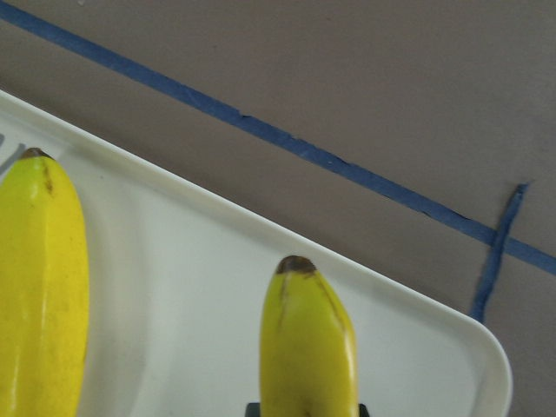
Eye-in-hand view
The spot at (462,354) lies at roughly 0.204 m from the camera.
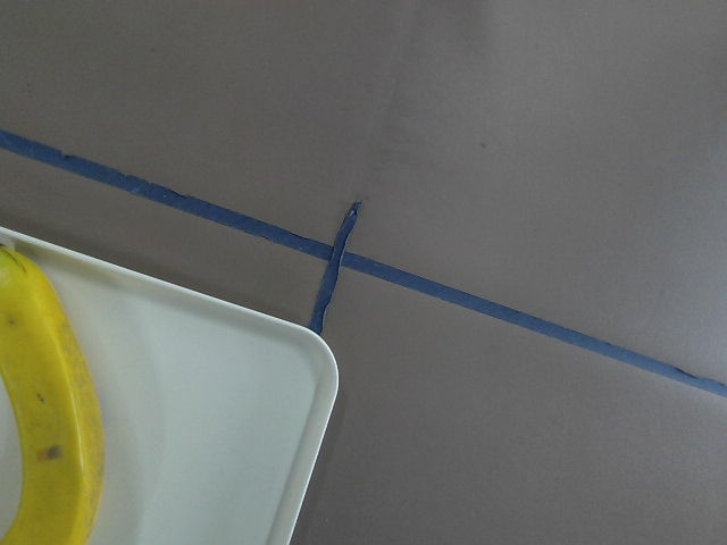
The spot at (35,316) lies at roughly 0.256 m from the camera.
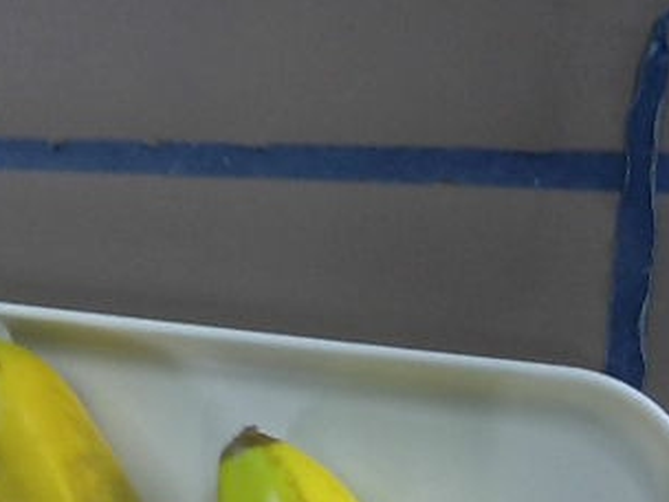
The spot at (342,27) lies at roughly 0.287 m from the camera.
